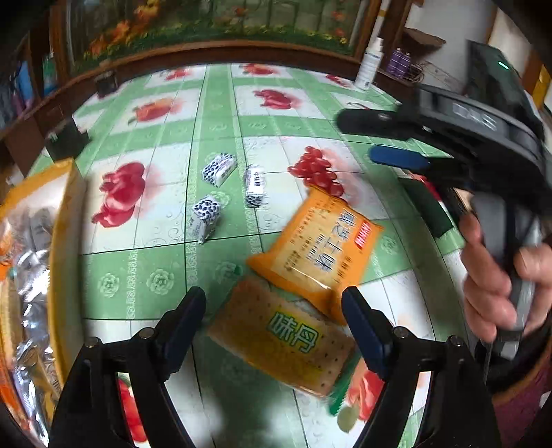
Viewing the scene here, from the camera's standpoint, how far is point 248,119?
10.38 inches

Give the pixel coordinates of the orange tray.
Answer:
(64, 221)

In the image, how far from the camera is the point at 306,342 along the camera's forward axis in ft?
0.410

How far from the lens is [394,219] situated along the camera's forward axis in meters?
0.207

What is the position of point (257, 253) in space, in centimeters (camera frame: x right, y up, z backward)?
(-1.3, -1.6, -16.4)

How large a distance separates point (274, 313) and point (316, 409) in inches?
3.12

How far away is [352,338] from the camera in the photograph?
0.130m

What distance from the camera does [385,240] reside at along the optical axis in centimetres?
18.9

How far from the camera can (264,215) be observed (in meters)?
0.182

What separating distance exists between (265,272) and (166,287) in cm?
7.4

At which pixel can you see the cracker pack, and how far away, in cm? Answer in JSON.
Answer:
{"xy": [283, 336], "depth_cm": 12.5}

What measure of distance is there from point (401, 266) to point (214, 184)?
19.4cm

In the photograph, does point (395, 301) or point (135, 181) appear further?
point (135, 181)

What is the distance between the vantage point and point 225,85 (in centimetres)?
33.3

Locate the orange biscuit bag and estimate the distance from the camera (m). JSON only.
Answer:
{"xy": [321, 248], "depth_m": 0.151}

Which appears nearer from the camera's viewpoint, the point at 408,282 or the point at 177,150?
the point at 408,282

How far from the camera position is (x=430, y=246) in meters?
0.196

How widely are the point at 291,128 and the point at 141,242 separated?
0.233 metres

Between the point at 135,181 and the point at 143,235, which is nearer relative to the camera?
the point at 143,235

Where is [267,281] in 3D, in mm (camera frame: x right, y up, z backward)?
(-5, -36, -151)
